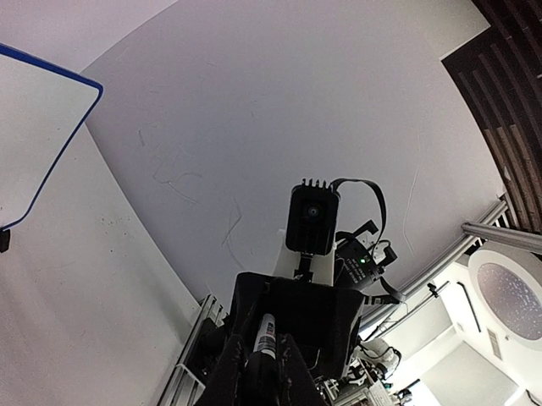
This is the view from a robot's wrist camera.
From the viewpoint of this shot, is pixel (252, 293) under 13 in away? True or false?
True
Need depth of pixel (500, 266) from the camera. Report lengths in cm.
It's 224.5 cm away.
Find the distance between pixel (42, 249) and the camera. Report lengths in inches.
Somewhere near 12.6 in.
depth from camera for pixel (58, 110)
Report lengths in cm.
Its depth is about 22.3 cm.
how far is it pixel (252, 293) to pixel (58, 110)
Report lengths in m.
Just about 0.247 m.
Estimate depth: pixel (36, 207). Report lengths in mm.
Around 349 mm.
